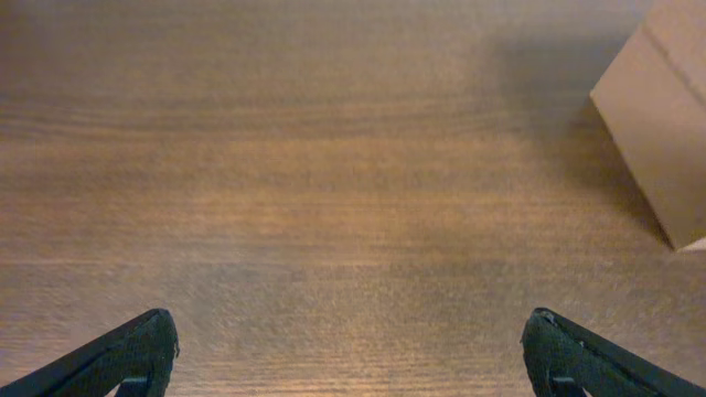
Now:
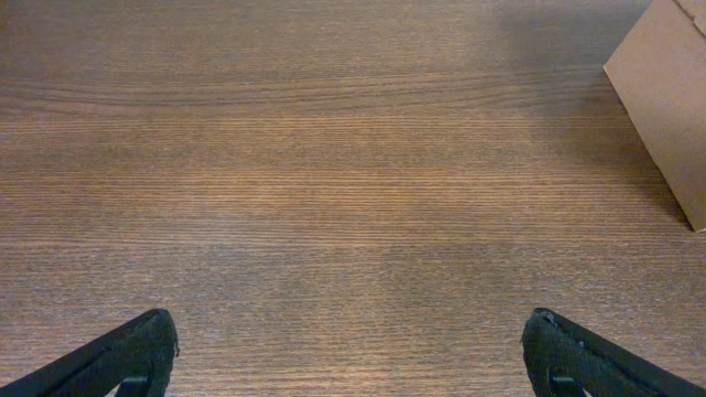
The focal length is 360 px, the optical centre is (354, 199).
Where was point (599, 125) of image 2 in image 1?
[586, 149]
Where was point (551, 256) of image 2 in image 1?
[540, 274]
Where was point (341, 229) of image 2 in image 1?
[343, 248]
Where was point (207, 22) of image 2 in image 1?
[217, 50]
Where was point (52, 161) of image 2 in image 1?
[71, 182]
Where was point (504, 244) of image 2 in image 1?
[497, 262]
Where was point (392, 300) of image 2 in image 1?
[391, 316]
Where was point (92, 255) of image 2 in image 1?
[108, 272]
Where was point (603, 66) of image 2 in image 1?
[590, 93]
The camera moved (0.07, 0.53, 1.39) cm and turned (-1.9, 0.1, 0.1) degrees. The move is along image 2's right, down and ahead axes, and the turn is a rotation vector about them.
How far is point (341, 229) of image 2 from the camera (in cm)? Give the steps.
In image 1: (343, 248)
Lens distortion: small
With the camera's turn undone = (343, 248) rotated by (1.9, -0.1, -0.1) degrees = (342, 236)
Shift in y = 236 - 229 = 7 px, too small to triangulate
Depth by eye ≈ 20.8 cm
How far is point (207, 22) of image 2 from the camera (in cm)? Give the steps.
In image 1: (217, 50)
Lens distortion: small
With the camera's turn undone = (217, 50) rotated by (1.9, -0.1, -0.1) degrees = (214, 36)
Shift in y = 36 - 22 = 14 px
Pixels from centre = 36 - 199 = -163 px
Depth = (focal length · move down - pixels from centre · move ahead) / shift = (360 · 0.53 - (-163) · 1.39) / 14 = (190.8 - (-226.57)) / 14 = 417.37 / 14 = 29.8 cm
